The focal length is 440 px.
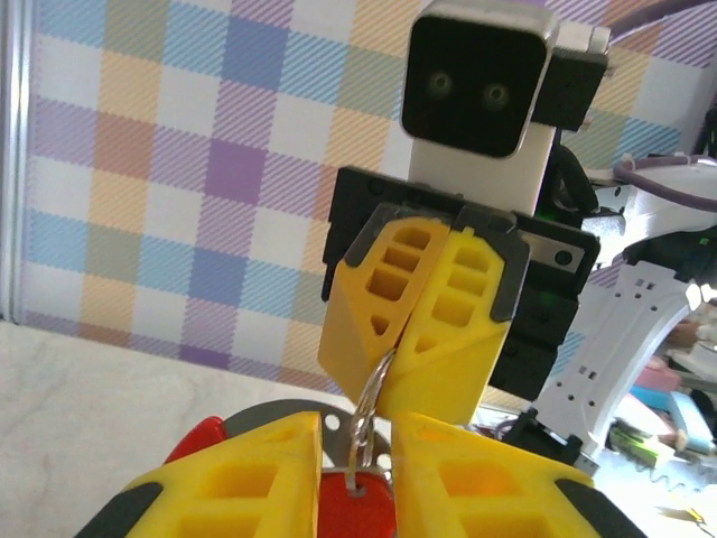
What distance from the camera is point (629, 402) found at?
0.82 meters

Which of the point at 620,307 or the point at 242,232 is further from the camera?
the point at 242,232

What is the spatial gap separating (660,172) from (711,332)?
1150 millimetres

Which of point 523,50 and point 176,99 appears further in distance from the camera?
point 176,99

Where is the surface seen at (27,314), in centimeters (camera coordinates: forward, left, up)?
(74.7, 55.7, -7.5)

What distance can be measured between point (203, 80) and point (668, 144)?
724 mm

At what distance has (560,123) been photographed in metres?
0.14

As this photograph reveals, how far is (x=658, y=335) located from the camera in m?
0.42

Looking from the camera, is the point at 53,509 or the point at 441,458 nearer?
the point at 441,458

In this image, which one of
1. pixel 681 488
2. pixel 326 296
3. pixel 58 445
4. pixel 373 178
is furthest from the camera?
pixel 681 488

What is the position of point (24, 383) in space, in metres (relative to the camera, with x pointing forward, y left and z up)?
(0.541, 0.408, -0.141)

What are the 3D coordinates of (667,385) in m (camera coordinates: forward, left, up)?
(0.934, -0.676, -0.246)

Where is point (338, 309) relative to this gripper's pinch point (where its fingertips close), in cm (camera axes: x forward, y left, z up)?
(2.8, 0.4, 2.4)

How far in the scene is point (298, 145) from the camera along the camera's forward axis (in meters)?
0.68

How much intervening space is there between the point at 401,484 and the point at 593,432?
1.360 feet

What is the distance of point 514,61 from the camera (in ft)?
0.41

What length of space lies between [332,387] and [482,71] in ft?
2.31

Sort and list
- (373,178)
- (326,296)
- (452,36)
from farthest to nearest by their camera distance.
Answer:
(326,296)
(373,178)
(452,36)

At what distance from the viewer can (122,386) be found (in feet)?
1.92

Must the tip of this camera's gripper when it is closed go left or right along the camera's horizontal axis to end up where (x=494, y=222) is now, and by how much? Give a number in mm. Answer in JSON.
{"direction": "right", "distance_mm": 47}

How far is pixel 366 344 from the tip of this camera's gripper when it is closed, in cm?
2.2

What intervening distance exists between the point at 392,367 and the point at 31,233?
2.673ft

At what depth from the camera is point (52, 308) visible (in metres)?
0.74

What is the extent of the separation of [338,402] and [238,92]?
19.56 inches

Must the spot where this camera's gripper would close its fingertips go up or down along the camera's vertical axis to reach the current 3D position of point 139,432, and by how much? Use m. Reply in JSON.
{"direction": "down", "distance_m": 0.154}

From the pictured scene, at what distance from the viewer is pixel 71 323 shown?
2.468 feet

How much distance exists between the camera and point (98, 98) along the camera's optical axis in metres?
0.66
